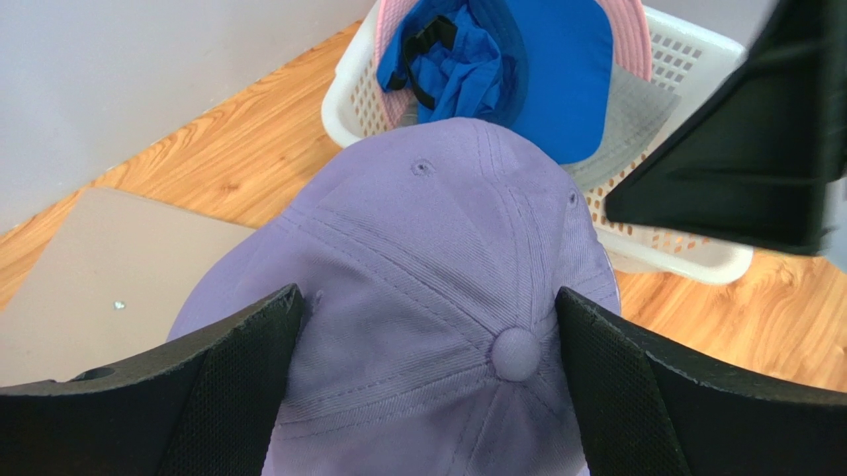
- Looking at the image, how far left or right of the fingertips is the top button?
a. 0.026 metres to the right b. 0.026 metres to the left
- a.
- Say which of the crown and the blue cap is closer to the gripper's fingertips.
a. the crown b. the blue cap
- a.
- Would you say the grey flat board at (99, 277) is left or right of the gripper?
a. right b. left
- b.
